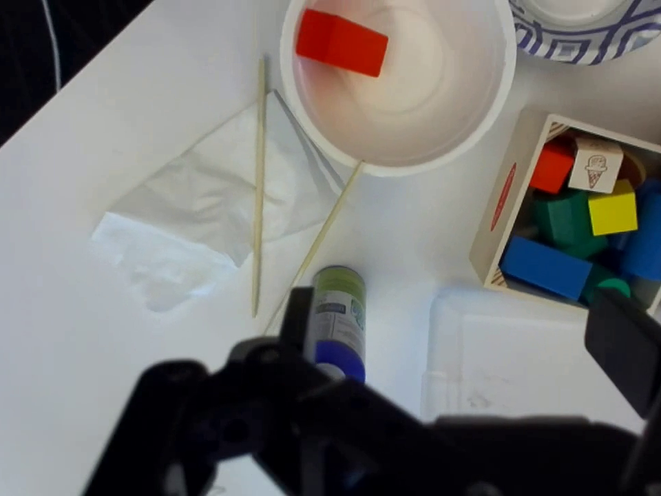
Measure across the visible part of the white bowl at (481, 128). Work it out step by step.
True size ≈ 14.8 cm
Edges: (283, 88), (510, 88)
Size in pixels = 510 - 283 = 227 px
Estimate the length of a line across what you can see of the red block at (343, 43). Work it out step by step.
True size ≈ 6.2 cm
Edges: (298, 31), (384, 54)
Size in pixels = √((384 - 298)² + (54 - 31)²) = 89 px
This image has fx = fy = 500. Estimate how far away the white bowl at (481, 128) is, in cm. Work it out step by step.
Distance from the camera = focal length · true size / size in pixels = 500 · 14.8 / 227 = 32.6 cm
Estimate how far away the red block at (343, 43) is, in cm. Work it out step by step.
Distance from the camera = focal length · true size / size in pixels = 500 · 6.2 / 89 = 34.8 cm
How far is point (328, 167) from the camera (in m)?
0.404
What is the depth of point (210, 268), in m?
0.423
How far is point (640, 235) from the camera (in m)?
0.357
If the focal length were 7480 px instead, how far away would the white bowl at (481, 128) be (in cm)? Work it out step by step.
Distance from the camera = focal length · true size / size in pixels = 7480 · 14.8 / 227 = 487.7 cm
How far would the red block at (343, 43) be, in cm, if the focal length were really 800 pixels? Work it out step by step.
Distance from the camera = focal length · true size / size in pixels = 800 · 6.2 / 89 = 55.7 cm
